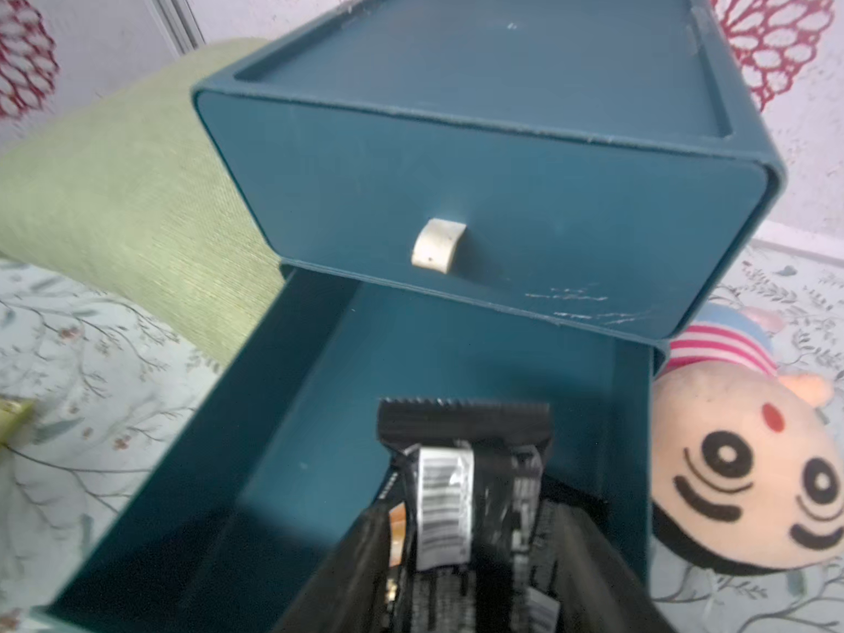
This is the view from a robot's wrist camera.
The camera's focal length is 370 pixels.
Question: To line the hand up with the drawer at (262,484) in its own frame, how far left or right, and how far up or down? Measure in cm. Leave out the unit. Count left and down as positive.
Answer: +11.1, +6.9

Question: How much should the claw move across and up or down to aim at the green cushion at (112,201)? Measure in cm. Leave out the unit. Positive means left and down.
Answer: +26.8, -4.1

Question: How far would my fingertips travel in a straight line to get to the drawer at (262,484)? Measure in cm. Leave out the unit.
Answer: 15.0

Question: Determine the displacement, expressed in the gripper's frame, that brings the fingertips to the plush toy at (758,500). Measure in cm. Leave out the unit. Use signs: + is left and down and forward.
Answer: -13.9, +6.4, +6.2

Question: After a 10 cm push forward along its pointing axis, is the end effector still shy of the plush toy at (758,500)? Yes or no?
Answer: no

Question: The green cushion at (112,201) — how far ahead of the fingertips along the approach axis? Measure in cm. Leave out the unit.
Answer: 21.5

